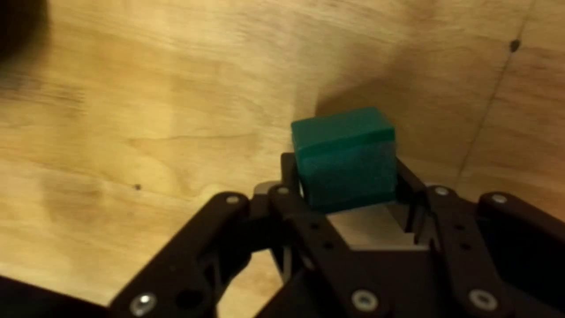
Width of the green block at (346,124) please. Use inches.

About 1.7 in, judging by the image.

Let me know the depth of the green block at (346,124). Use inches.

Estimated at 5.8 in.

